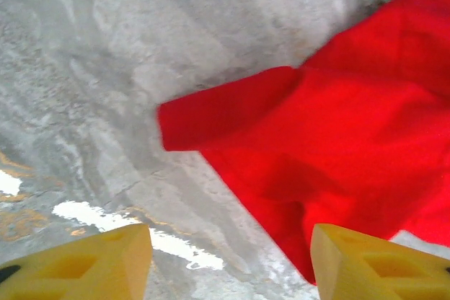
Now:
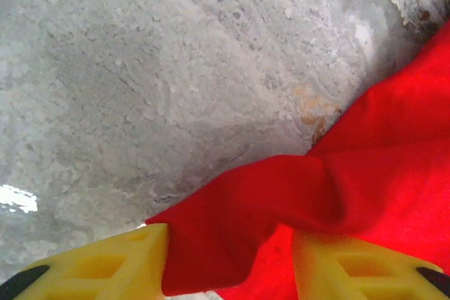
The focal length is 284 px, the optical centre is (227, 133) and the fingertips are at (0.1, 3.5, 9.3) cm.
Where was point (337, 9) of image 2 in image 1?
out of view
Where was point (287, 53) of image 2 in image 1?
[289, 6]
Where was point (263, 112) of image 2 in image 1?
[270, 42]
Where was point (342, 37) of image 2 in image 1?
[324, 4]
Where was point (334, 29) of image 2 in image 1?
out of view
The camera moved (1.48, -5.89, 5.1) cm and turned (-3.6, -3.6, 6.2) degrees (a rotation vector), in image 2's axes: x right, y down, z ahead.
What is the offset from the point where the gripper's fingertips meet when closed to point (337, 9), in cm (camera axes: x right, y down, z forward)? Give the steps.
Match in image 1: out of view, so can't triangulate
Depth ≈ 11.2 cm
Right of the camera = (x - centre x) × depth / focal length = (337 - 227) × 11.2 / 284 = 4.3 cm
Down from the camera = (y - centre y) × depth / focal length = (9 - 133) × 11.2 / 284 = -4.9 cm
Offset = (right, down, depth) - fingertips = (4.3, -4.9, 11.2) - (0.1, 3.5, 9.3) = (4.2, -8.4, 1.9) cm
Between the fingers? no
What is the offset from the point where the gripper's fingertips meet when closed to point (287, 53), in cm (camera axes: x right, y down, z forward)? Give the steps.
Match in image 1: (289, 6)
Lens distortion: small
Without the rotation = (289, 6) rotated by (3.6, 3.6, -6.2) degrees = (294, -25)
Shift in y = -25 - 53 = -78 px
Pixels from centre = -25 - 133 = -158 px
Depth = (focal length × move down - pixels from centre × move ahead) / shift = (284 × (-5.89) - (-158) × 5.1) / (-78) = (-1672.76 - (-805.8)) / (-78) = -866.96 / (-78) = 11.1 cm
Right of the camera = (x - centre x) × depth / focal length = (287 - 227) × 11.1 / 284 = 2.3 cm
Down from the camera = (y - centre y) × depth / focal length = (53 - 133) × 11.1 / 284 = -3.1 cm
Offset = (right, down, depth) - fingertips = (2.3, -3.1, 11.1) - (0.1, 3.5, 9.3) = (2.2, -6.6, 1.8) cm
Between the fingers? no
